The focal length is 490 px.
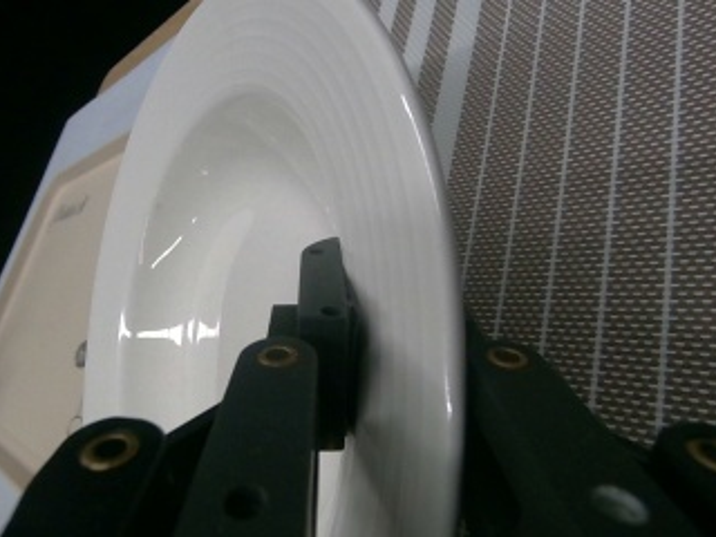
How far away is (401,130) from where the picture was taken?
0.249 feet

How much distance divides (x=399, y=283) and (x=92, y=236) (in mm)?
387

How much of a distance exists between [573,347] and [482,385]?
6.6 centimetres

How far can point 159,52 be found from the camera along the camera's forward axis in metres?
0.471

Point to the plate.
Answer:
(300, 157)

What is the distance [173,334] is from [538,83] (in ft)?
0.535

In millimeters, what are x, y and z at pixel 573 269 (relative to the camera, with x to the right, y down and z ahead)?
(56, 0, 130)

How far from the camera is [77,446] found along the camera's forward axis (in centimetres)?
5.7

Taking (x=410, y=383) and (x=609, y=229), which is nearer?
(x=410, y=383)

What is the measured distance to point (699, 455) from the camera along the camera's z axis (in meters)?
0.058

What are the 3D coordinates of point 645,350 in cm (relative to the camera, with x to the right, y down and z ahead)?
(6.4, 1.8, 11.3)

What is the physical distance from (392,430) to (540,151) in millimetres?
109

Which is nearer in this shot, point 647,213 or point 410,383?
point 410,383

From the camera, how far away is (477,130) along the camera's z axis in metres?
0.167

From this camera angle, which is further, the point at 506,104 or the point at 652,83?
the point at 506,104

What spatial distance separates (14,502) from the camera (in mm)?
302

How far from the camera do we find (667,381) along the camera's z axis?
10.8 centimetres

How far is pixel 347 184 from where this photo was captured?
3.48 inches
